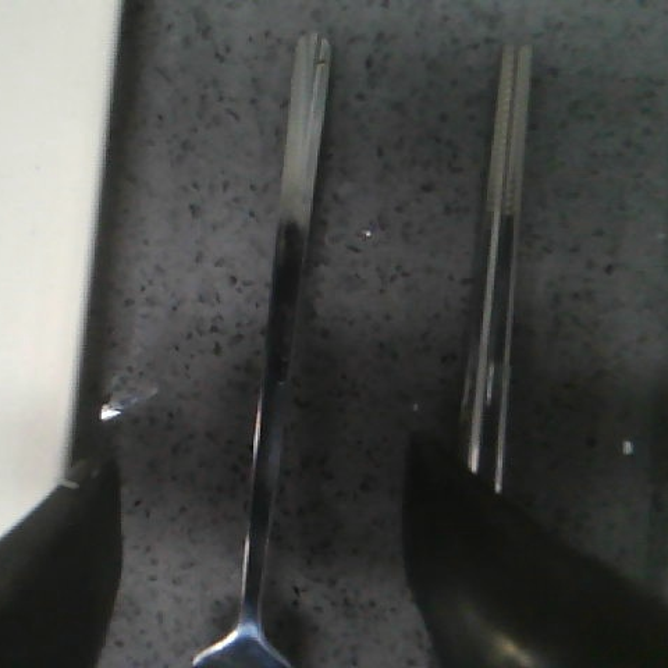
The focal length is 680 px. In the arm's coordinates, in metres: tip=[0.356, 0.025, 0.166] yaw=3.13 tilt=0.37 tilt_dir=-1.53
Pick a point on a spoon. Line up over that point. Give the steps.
Spoon: at (247, 647)
Spot straight below the gripper: (273, 452)
Offset right in the image ≈ -0.007 m
Offset up in the image ≈ -0.046 m
Image right, in the arm's axes = (cos(yaw), sin(yaw)) = (cos(3.13), sin(3.13)) = (-1.000, 0.012)
Image up, in the arm's axes = (-sin(yaw), cos(yaw)) = (-0.012, -1.000)
Move = offset right * image right + offset up * image up = -0.007 * (-1.000, 0.012) + (-0.046) * (-0.012, -1.000) = (0.008, 0.046) m
New position = tip + move = (0.356, 0.025) + (0.008, 0.046) = (0.364, 0.071) m
Length of the move = sqrt(0.008^2 + 0.046^2) = 0.047 m
Already lined up (within 0.02 m)? 0.047 >= 0.02, so no
